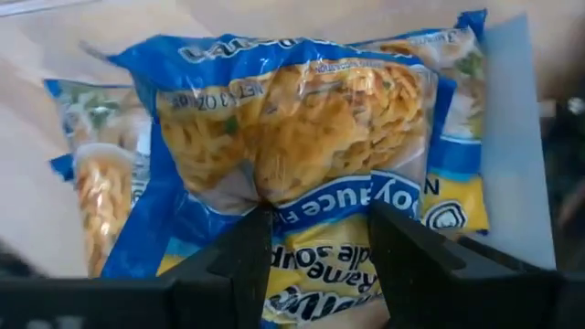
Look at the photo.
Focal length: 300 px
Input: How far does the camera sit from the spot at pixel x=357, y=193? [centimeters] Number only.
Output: 9.8
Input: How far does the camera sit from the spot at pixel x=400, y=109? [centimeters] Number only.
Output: 9.7
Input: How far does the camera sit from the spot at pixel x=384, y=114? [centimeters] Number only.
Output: 9.4
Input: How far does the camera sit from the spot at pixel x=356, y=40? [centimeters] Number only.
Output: 18.7
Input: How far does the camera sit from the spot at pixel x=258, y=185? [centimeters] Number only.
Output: 9.4
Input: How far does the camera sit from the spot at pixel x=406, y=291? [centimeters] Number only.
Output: 7.7
